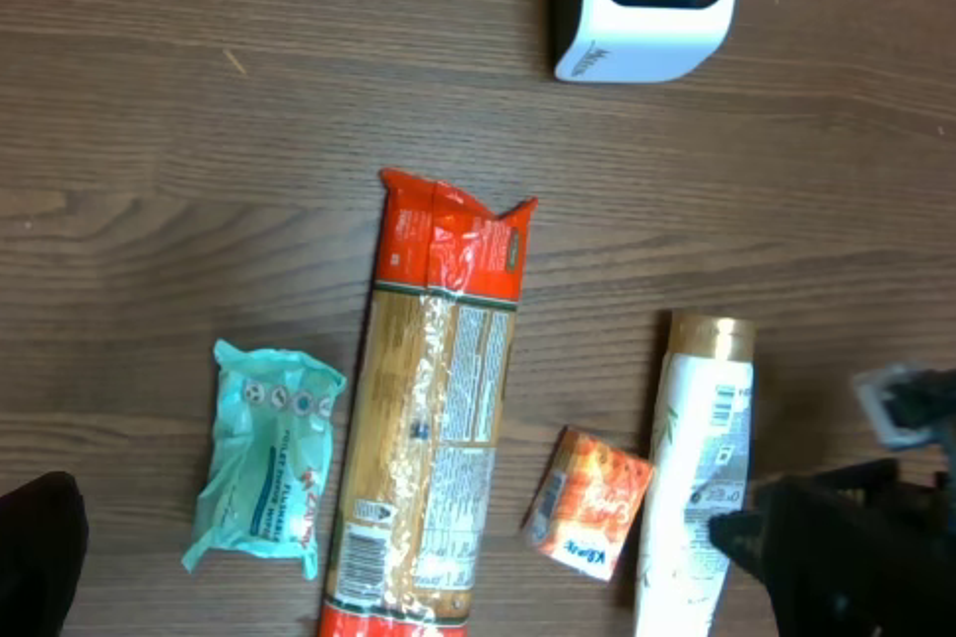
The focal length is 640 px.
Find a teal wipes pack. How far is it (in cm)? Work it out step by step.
Location: (278, 387)
Edges: (251, 552), (282, 351)
Size in the image = sqrt((282 - 251)**2 + (552 - 351)**2) = 203 px
Physical size ~ 10.8 cm
Distance from the camera = focal length * physical size / size in the image = 640 * 10.8 / 203 = 34.0 cm
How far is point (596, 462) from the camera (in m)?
0.374
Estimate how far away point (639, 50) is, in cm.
36.0
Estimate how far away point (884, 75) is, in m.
0.438
